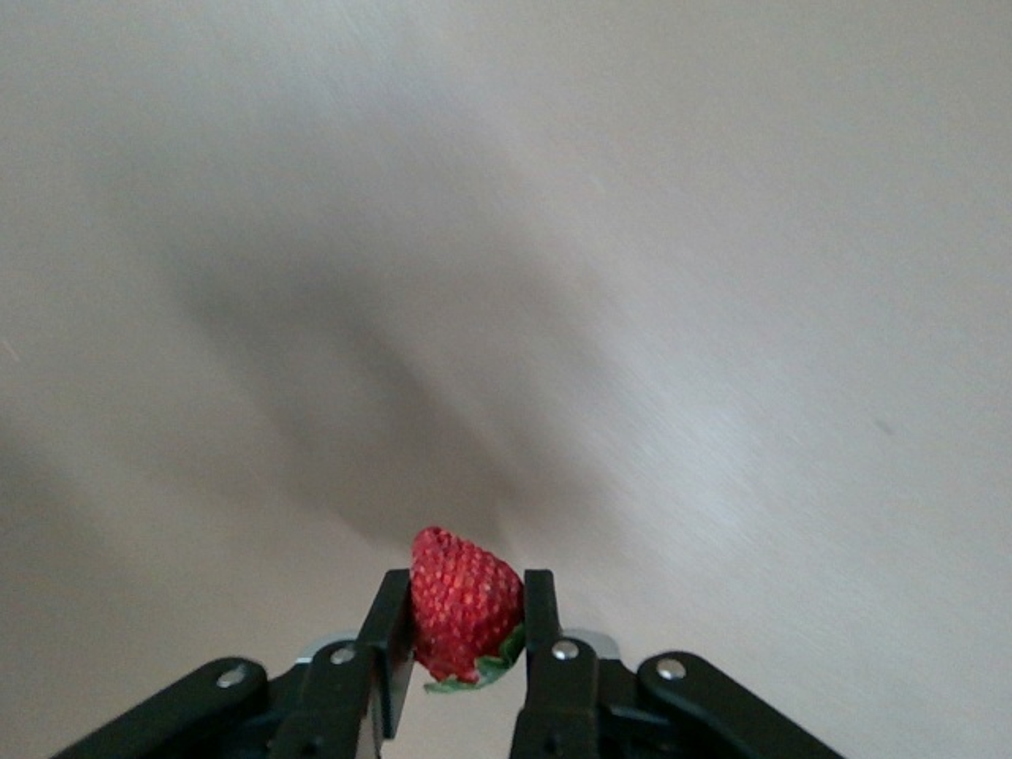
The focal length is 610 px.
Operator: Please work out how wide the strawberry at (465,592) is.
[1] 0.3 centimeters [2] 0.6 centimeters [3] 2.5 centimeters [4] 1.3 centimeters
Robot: [3]
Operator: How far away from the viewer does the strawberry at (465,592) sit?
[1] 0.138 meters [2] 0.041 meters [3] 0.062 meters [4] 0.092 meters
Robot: [1]
